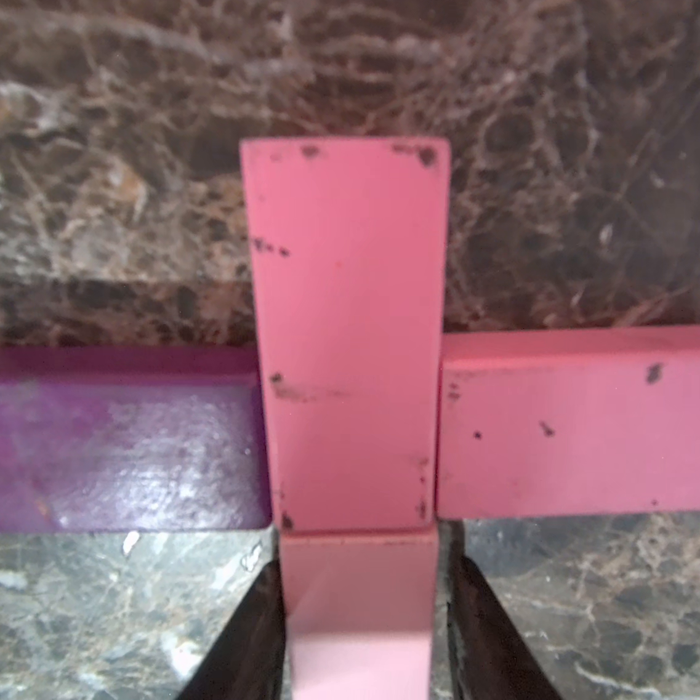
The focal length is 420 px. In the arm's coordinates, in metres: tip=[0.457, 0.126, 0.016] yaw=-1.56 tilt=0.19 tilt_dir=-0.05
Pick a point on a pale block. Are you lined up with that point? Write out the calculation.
Pale block: pixel (358, 633)
Spot straight below the gripper: (367, 577)
Error right in the picture ≈ -0.002 m
Error up in the picture ≈ 0.000 m
Picture right, in the arm's axes = (cos(yaw), sin(yaw)) = (cos(-1.56), sin(-1.56)) = (0.011, -1.000)
Picture up, in the arm's axes = (-sin(yaw), cos(yaw)) = (1.000, 0.011)
Move = error right * picture right + error up * picture up = -0.002 * (0.011, -1.000) + 0.000 * (1.000, 0.011) = (0.000, 0.002) m
Target = tip + move = (0.457, 0.126) + (0.000, 0.002) = (0.457, 0.128) m
Length of the move = sqrt(0.000^2 + 0.002^2) = 0.002 m
Lined up (within 0.02 m)? 0.002 < 0.02, so yes
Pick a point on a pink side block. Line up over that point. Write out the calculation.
Pink side block: pixel (617, 422)
Spot straight below the gripper: (367, 577)
Error right in the picture ≈ 0.041 m
Error up in the picture ≈ 0.043 m
Picture right, in the arm's axes = (cos(yaw), sin(yaw)) = (cos(-1.56), sin(-1.56)) = (0.011, -1.000)
Picture up, in the arm's axes = (-sin(yaw), cos(yaw)) = (1.000, 0.011)
Move = error right * picture right + error up * picture up = 0.041 * (0.011, -1.000) + 0.043 * (1.000, 0.011) = (0.043, -0.041) m
Target = tip + move = (0.457, 0.126) + (0.043, -0.041) = (0.500, 0.085) m
Length of the move = sqrt(0.043^2 + (-0.041)^2) = 0.059 m
Lined up already (within 0.02 m)? 0.059 >= 0.02, so no
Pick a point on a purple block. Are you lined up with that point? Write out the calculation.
Purple block: pixel (85, 441)
Spot straight below the gripper: (367, 577)
Error right in the picture ≈ -0.048 m
Error up in the picture ≈ 0.040 m
Picture right, in the arm's axes = (cos(yaw), sin(yaw)) = (cos(-1.56), sin(-1.56)) = (0.011, -1.000)
Picture up, in the arm's axes = (-sin(yaw), cos(yaw)) = (1.000, 0.011)
Move = error right * picture right + error up * picture up = -0.048 * (0.011, -1.000) + 0.040 * (1.000, 0.011) = (0.039, 0.048) m
Target = tip + move = (0.457, 0.126) + (0.039, 0.048) = (0.496, 0.174) m
Length of the move = sqrt(0.039^2 + 0.048^2) = 0.062 m
Lined up (within 0.02 m)? 0.062 >= 0.02, so no
